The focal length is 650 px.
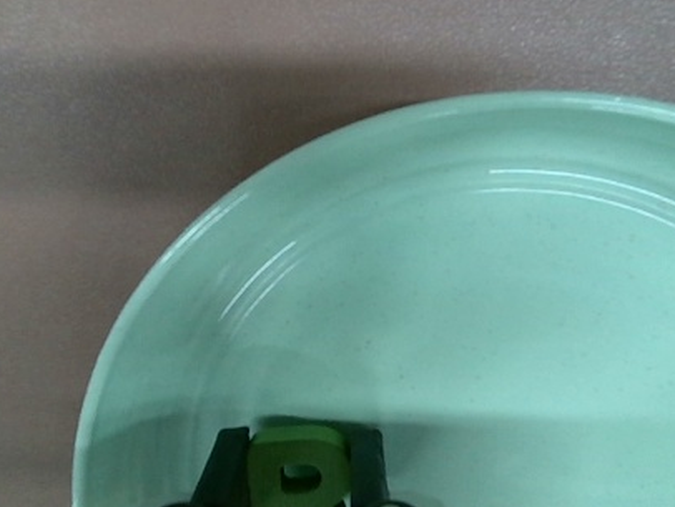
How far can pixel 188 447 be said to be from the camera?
6.46 inches

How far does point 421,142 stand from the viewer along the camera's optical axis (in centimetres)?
12.8

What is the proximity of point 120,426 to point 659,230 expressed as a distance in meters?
0.129

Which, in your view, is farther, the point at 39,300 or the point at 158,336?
the point at 39,300

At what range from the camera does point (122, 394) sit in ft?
0.485

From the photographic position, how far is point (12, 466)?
18.1 cm

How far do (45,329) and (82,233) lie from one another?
29mm

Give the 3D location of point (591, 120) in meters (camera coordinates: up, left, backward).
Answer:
(0.025, -0.048, -0.120)

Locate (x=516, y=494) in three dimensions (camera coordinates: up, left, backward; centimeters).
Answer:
(-6.0, -4.4, -16.1)

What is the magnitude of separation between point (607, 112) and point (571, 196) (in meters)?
0.026

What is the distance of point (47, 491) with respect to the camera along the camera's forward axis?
0.596 ft

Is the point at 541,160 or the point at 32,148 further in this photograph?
the point at 32,148

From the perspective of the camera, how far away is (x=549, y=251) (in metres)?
0.144

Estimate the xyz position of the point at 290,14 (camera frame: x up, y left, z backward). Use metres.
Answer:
(0.054, 0.011, -0.142)

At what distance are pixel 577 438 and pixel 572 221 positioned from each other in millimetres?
53

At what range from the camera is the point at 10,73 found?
153mm

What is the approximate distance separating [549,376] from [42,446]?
13.6cm

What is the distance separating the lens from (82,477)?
0.147m

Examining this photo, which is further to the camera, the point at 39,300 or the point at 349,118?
the point at 39,300

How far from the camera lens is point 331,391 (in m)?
0.160

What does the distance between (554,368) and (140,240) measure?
0.343ft
